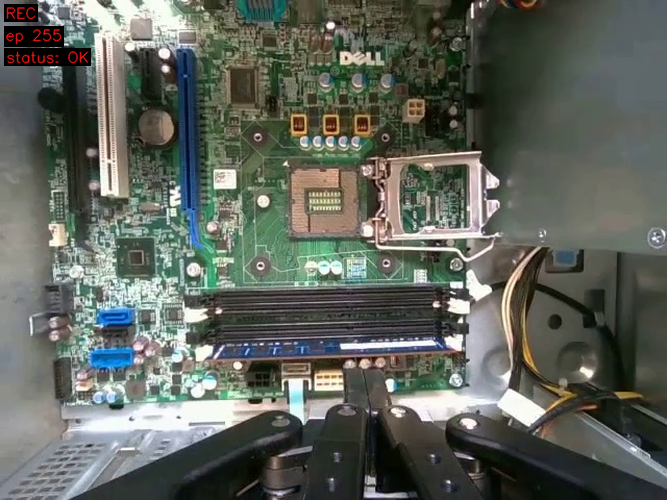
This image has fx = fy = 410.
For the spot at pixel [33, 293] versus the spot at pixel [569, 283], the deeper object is the spot at pixel [569, 283].
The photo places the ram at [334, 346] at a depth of 23.3 centimetres.
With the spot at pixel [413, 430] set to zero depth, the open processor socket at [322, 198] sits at 14.0 centimetres.
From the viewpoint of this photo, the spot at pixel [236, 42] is 23.5 centimetres away.
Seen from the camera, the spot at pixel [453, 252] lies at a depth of 25.0 centimetres.
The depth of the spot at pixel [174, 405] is 25.3 centimetres.
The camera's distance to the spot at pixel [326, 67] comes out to 23.9 centimetres.
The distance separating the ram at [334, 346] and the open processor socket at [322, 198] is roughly 8.6 centimetres.
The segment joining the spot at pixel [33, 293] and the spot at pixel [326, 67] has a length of 20.7 centimetres.
